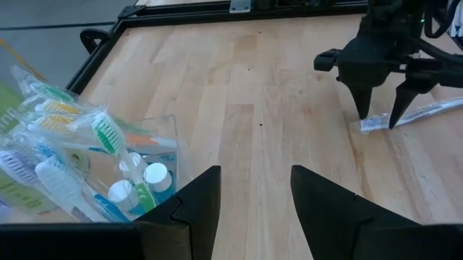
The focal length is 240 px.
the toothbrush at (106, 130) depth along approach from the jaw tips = 5.4 cm.
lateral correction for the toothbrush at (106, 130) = Left.
